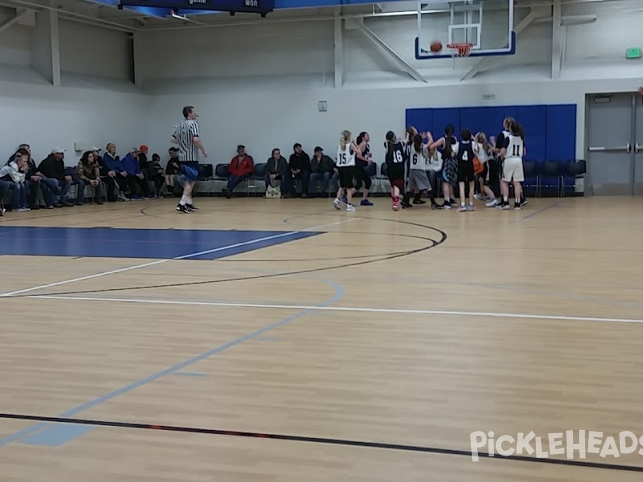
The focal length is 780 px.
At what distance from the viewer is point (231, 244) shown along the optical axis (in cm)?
919

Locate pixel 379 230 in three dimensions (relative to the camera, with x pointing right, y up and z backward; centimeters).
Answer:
(77, 14, -1043)

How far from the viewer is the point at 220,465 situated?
2614 millimetres

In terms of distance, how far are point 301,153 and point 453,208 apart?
18.8 feet

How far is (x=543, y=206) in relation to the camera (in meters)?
14.8

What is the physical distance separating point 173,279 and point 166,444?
3941 millimetres

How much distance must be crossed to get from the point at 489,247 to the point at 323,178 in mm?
10696

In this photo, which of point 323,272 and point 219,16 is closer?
point 323,272

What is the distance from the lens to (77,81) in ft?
61.0

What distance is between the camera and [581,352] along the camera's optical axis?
401 centimetres

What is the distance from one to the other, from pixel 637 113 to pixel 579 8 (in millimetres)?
2704

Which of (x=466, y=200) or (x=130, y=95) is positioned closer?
(x=466, y=200)

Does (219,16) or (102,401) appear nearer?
(102,401)

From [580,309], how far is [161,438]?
3.19 meters

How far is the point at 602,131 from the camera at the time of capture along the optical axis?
17869mm

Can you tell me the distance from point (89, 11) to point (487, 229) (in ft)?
42.2

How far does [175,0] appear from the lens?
1549 centimetres

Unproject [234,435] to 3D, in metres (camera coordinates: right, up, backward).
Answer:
(-0.32, -0.72, -2.89)

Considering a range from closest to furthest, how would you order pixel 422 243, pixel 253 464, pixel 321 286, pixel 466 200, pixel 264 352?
pixel 253 464 → pixel 264 352 → pixel 321 286 → pixel 422 243 → pixel 466 200

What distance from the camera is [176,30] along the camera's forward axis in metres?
20.8

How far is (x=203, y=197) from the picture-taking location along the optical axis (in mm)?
19760

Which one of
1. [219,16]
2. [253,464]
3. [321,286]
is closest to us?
[253,464]

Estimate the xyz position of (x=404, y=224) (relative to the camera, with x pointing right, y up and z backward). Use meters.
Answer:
(1.18, 0.24, -11.25)
